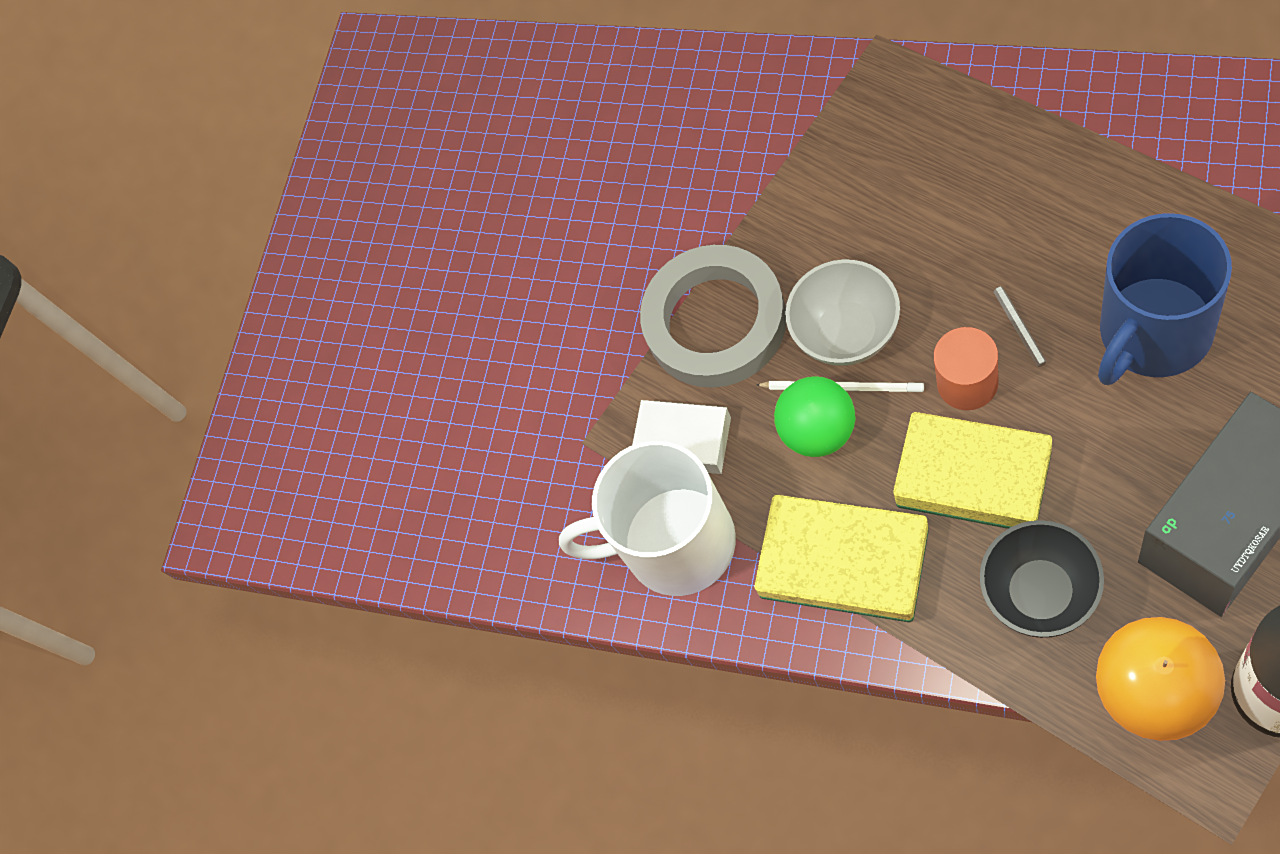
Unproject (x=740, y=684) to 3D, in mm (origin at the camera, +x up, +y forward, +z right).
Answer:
(-332, 2023, 129)

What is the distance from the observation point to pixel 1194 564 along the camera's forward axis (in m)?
1.033

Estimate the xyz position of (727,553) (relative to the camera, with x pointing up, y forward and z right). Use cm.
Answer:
(-9.4, 116.3, 6.5)

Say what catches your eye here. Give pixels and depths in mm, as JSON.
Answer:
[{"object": "cylinder", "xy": [966, 368], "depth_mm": 1140}]

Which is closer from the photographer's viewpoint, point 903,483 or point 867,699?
point 903,483

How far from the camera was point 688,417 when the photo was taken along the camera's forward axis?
1.204m

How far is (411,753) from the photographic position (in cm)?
208.6

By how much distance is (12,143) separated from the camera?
263.4cm

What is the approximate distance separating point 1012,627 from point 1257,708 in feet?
0.535

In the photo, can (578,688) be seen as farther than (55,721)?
No

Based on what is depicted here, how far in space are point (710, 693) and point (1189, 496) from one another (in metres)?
1.063

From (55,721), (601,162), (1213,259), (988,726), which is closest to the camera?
(1213,259)

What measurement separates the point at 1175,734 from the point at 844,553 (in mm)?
255

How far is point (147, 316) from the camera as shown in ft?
8.013

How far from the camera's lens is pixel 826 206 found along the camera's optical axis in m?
1.271

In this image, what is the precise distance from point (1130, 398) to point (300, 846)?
1.351 meters

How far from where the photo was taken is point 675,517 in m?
1.196

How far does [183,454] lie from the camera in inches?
91.95
